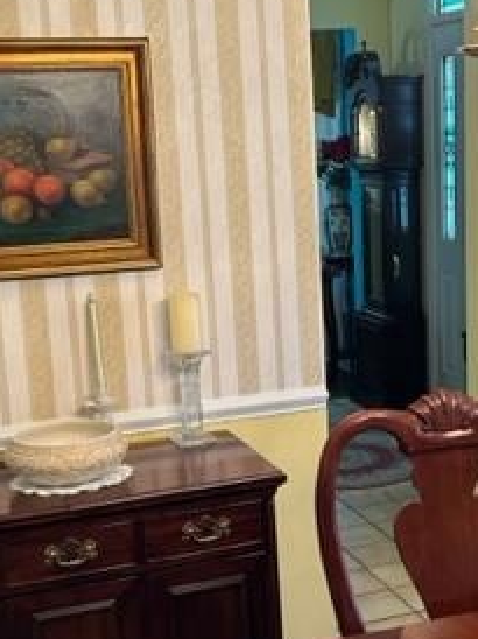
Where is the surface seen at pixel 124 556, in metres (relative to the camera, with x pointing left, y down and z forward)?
(0.26, 0.54, 2.46)

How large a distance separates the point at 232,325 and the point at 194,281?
0.53 ft

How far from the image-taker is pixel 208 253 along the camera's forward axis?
2892 millimetres

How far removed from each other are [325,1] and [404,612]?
3807mm

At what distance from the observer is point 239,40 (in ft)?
9.31

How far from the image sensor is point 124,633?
8.15 feet

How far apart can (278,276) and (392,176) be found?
3090 mm

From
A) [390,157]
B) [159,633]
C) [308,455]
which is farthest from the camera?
[390,157]

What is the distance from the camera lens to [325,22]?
623cm

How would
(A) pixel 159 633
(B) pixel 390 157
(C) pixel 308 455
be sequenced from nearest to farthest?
(A) pixel 159 633 → (C) pixel 308 455 → (B) pixel 390 157

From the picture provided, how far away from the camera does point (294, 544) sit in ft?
9.86

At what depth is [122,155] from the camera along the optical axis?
9.09 feet

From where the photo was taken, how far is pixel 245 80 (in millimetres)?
2860

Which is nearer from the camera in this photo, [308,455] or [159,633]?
[159,633]

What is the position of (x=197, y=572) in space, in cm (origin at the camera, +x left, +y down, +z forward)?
(10, 59, 252)

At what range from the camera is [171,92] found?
281 centimetres

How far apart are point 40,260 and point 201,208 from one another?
1.44ft

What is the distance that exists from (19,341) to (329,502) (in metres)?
1.19

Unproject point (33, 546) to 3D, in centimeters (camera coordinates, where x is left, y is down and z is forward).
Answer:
(45, 50, 239)

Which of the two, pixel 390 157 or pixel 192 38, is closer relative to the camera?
pixel 192 38

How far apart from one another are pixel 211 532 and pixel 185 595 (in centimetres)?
16

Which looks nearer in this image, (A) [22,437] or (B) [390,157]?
(A) [22,437]

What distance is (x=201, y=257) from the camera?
2888 mm
